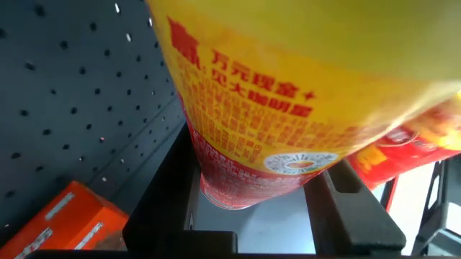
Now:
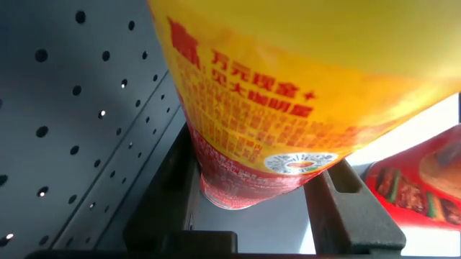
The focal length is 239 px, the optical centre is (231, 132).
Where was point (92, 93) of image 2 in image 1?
[152, 81]
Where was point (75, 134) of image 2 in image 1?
[140, 99]
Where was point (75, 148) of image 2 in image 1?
[138, 107]
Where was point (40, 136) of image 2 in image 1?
[127, 94]
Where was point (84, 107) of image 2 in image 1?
[147, 87]
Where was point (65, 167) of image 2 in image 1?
[131, 115]
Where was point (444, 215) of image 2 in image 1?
hidden
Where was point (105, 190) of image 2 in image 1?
[144, 140]
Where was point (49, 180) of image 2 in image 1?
[124, 118]
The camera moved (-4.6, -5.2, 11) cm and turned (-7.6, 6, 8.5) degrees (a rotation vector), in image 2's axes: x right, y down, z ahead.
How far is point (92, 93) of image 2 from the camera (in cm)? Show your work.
Same point in image 1: (152, 81)
Lens distortion: small
Corrected for the turn = (152, 81) rotated by (7.6, -6, -8.5) degrees = (110, 59)
Parallax in y = 59 - 93 = -34 px
Pixels from centre = 59 - 132 = -73 px
Depth = (focal length * move down - pixels from centre * move ahead) / parallax = (239 * (-5.2) - (-73) * 11) / (-34) = (-1242.8 - (-803)) / (-34) = -439.8 / (-34) = 12.9 cm
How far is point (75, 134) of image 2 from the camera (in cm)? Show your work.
Same point in image 1: (140, 99)
Lens distortion: small
Corrected for the turn = (140, 99) rotated by (7.6, -6, -8.5) degrees = (101, 81)
Parallax in y = 81 - 134 = -53 px
Pixels from centre = 81 - 132 = -51 px
Depth = (focal length * move down - pixels from centre * move ahead) / parallax = (239 * (-5.2) - (-51) * 11) / (-53) = (-1242.8 - (-561)) / (-53) = -681.8 / (-53) = 12.9 cm
